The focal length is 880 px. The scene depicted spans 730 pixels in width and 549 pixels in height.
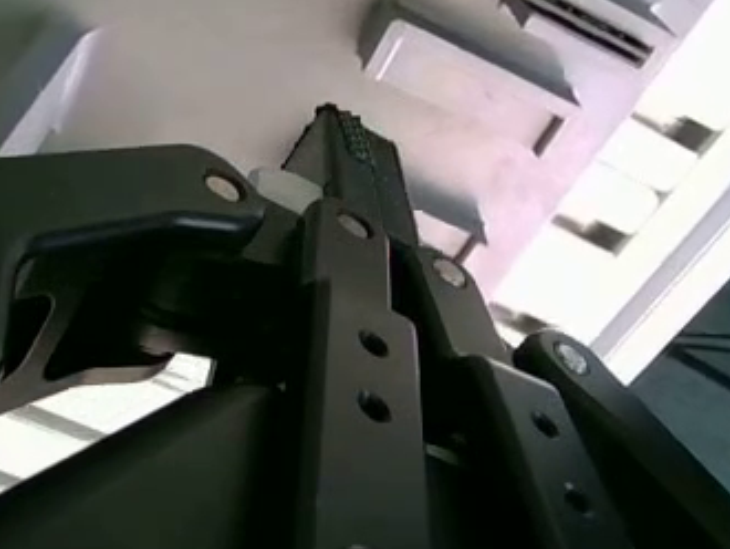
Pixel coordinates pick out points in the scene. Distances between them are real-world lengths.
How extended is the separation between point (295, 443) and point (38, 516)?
0.079 feet

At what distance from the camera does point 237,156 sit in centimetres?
25.0

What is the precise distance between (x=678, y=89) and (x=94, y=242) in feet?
0.656

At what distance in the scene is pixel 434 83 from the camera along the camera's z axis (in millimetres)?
229

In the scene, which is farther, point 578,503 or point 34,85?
point 34,85

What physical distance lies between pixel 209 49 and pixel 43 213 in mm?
149

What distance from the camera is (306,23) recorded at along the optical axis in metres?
0.228

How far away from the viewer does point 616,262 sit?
0.934ft

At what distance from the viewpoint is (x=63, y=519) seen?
68mm

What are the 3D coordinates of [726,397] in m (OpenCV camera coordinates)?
(0.575, 0.194, 1.473)

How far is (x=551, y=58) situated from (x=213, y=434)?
0.588 ft

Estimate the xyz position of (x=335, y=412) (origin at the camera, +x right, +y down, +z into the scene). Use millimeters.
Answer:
(-3, 13, 84)

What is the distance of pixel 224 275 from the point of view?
4.43 inches

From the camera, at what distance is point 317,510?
0.235 feet

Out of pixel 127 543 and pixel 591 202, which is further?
pixel 591 202

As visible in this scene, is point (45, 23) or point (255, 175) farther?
point (45, 23)

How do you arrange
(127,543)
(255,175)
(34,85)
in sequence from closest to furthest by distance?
(127,543) → (255,175) → (34,85)

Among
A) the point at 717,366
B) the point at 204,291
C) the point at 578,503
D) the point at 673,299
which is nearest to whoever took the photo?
the point at 578,503

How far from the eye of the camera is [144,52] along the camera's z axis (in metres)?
0.231

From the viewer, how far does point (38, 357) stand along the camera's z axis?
0.329 ft

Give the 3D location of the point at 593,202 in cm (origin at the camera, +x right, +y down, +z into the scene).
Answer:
(6.8, -2.2, 27.1)

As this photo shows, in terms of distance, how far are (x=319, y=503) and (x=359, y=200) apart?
0.074 m
